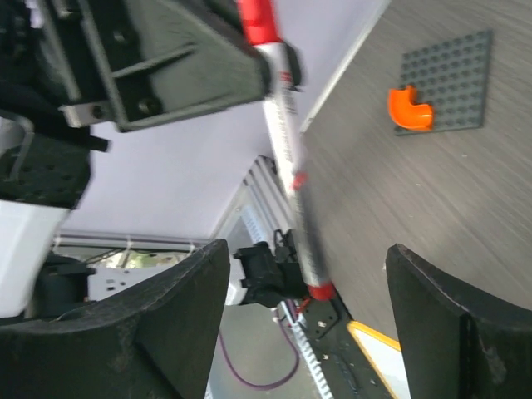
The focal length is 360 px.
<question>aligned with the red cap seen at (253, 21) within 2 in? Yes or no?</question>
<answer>No.</answer>
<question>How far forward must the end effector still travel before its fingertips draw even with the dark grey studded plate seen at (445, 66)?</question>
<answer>Something like 37.3 cm.</answer>
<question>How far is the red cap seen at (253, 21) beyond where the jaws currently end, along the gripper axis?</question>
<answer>I'd say 3.8 cm.</answer>
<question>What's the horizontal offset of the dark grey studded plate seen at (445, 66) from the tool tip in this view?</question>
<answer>I'd say 18.2 cm to the right.</answer>
